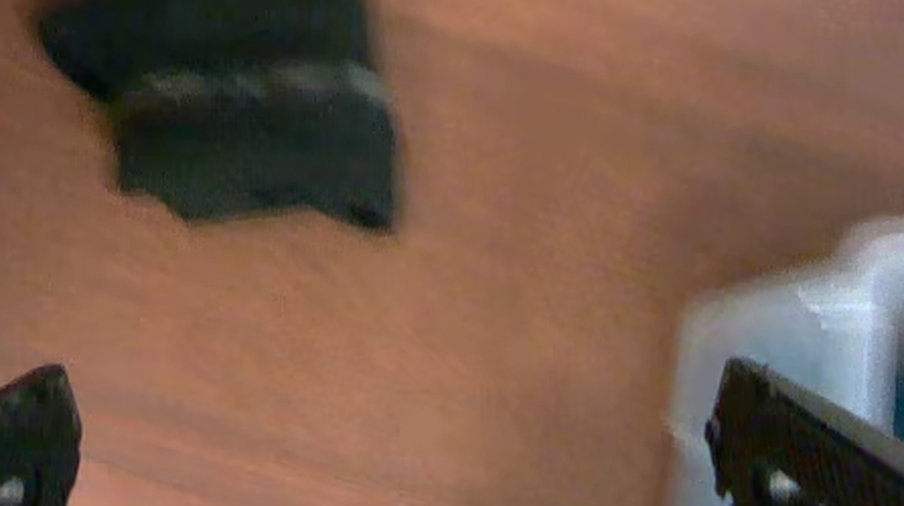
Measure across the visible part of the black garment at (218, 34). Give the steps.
True span ≈ 15.3 cm
Edge pixels: (54, 59), (365, 13)
Span in pixels = √((365 - 54)² + (59 - 13)²) = 314 px
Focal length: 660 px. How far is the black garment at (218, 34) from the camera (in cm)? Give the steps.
Depth = focal length × true span / span in pixels = 660 × 15.3 / 314 = 32.2 cm
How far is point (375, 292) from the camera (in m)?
0.337
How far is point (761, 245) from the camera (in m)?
0.373
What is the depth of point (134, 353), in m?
0.315
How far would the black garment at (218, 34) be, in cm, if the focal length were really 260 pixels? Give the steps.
Depth = focal length × true span / span in pixels = 260 × 15.3 / 314 = 12.7 cm
